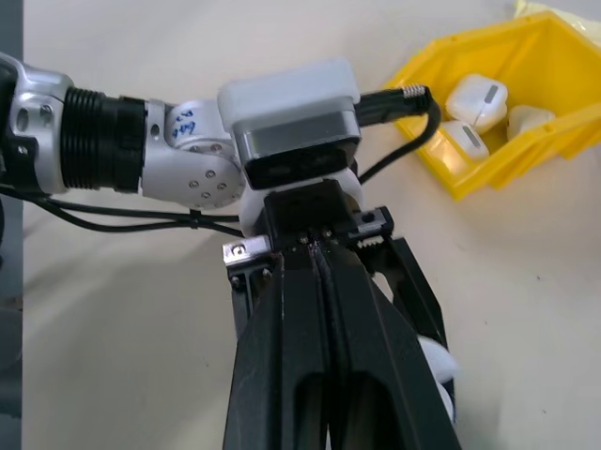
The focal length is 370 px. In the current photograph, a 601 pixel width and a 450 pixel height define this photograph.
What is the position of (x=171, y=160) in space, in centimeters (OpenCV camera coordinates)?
(-6.9, -3.5, 20.2)

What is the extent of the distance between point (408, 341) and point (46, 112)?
0.652 ft

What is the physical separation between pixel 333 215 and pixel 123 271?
181 mm

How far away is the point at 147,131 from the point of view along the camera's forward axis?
0.197 metres

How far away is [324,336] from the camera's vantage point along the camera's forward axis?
65 mm

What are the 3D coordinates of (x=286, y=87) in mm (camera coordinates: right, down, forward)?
(-3, -46, 123)

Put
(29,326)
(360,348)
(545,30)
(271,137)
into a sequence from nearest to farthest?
1. (360,348)
2. (271,137)
3. (29,326)
4. (545,30)

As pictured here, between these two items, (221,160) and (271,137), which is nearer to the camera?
(271,137)

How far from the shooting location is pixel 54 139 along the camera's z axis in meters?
0.182

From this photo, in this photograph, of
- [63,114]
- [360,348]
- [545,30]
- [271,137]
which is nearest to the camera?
[360,348]

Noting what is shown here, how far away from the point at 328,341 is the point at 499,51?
37.5 centimetres

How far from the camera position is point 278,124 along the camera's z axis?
0.408ft

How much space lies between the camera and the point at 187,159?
0.667 feet

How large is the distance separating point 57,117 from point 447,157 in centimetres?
27.1

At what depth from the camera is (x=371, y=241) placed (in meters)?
0.165

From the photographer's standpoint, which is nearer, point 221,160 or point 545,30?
point 221,160

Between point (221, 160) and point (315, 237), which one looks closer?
point (315, 237)

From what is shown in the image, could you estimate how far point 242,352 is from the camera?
0.064 metres

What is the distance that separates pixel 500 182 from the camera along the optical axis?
1.014 ft

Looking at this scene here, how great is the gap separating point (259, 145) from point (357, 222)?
0.056 meters

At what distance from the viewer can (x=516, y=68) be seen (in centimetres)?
36.6

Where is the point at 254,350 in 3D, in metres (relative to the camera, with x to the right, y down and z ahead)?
(-0.007, 0.021, 0.063)

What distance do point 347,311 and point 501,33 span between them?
0.357 meters
